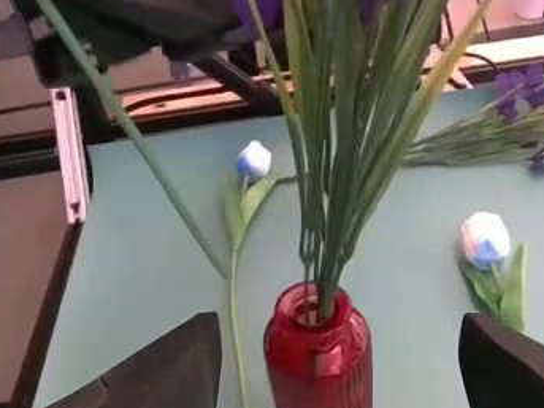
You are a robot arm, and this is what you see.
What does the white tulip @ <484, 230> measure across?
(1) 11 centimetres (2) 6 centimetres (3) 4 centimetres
3
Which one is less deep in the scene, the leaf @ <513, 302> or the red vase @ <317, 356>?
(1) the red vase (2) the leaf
1
